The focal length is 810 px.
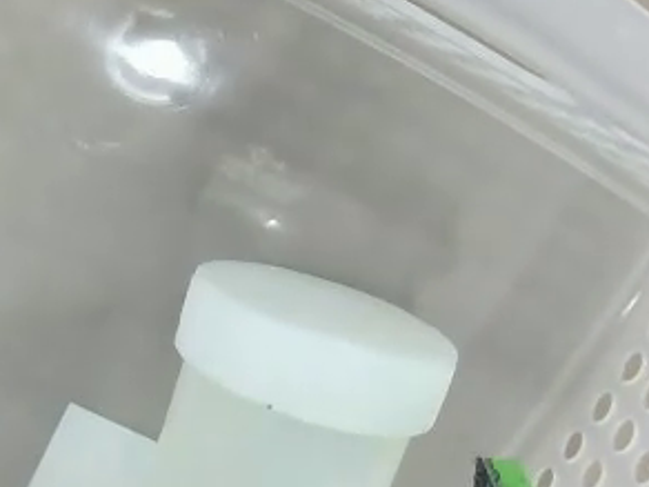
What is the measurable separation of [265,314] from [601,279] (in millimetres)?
93

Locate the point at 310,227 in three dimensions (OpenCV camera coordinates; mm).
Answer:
(-3, -3, 174)

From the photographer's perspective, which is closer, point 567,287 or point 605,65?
point 605,65

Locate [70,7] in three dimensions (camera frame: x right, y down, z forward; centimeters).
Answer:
(-5.0, -4.8, 15.3)

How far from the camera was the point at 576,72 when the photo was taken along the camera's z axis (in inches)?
3.79

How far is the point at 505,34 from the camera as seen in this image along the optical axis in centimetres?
9.5

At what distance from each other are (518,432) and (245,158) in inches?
3.84

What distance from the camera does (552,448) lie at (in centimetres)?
19.5

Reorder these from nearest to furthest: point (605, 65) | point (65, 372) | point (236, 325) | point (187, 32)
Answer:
point (605, 65), point (236, 325), point (187, 32), point (65, 372)

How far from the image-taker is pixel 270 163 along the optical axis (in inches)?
6.64

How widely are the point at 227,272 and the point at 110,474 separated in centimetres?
7.6

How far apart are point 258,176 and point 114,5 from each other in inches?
1.83

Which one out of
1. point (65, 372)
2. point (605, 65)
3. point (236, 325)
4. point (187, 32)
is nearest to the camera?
point (605, 65)

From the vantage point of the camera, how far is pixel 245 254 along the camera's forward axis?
0.574ft

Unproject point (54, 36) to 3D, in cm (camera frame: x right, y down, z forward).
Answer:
(-5.4, -4.3, 15.5)

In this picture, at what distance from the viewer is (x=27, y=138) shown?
0.529 feet

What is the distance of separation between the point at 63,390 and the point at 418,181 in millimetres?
96

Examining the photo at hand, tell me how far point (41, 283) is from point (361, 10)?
9.1cm

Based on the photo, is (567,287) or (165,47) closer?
(165,47)

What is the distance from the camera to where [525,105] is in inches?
6.61

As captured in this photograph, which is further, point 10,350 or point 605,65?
point 10,350

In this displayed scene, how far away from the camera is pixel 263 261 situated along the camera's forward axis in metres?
0.176

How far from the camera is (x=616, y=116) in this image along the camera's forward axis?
0.333 ft
